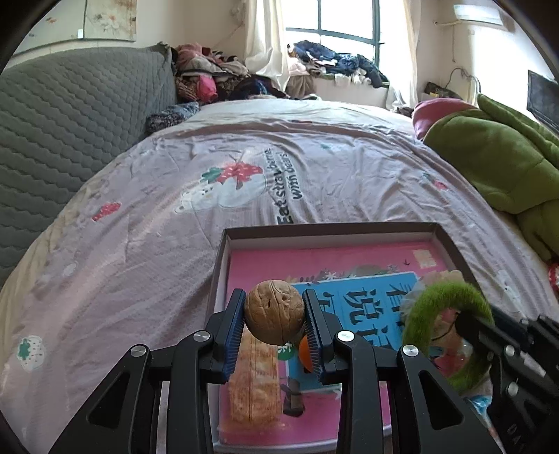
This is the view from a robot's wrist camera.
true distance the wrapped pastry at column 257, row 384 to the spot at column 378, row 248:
21.5 centimeters
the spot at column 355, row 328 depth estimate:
18.6 centimeters
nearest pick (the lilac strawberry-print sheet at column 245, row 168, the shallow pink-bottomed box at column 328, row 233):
The shallow pink-bottomed box
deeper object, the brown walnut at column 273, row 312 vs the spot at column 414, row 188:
The spot at column 414, row 188
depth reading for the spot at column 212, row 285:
19.6 centimeters
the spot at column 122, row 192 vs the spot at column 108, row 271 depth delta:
14.0 centimeters
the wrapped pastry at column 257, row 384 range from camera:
13.1 centimeters
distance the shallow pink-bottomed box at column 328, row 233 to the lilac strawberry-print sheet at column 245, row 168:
23.8 centimeters
